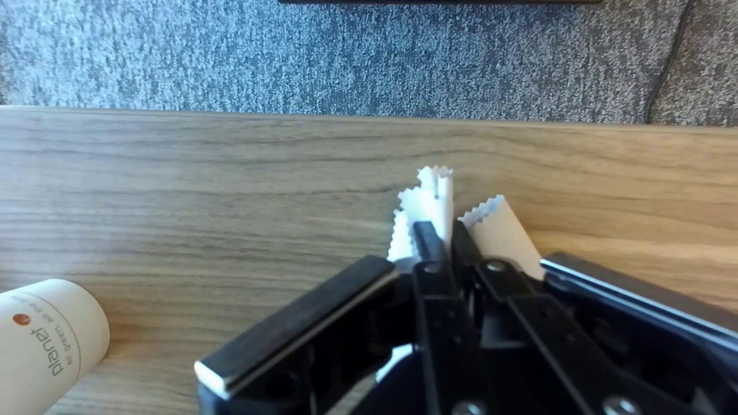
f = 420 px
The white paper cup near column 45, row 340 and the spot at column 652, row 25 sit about 105.6cm from each other.
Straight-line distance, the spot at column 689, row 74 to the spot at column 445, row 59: 48.6cm.
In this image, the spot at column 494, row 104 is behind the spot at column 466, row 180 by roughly 71.9cm.
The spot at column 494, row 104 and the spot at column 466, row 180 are 78.3cm apart.
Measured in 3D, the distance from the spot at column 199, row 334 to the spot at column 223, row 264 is 4.5cm.
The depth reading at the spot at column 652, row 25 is 84.3cm.
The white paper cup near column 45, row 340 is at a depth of 20.5cm.
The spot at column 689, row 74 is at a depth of 85.3cm.
